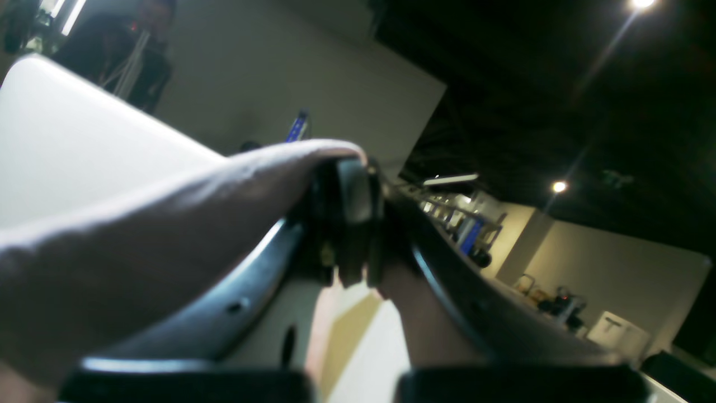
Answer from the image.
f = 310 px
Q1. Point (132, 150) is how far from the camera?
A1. 58.8 centimetres

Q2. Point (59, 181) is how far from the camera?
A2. 57.0 centimetres

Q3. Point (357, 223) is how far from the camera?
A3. 9.3 centimetres

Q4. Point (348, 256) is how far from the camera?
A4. 9.7 centimetres

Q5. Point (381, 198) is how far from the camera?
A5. 9.6 centimetres

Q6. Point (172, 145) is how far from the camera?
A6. 60.1 centimetres

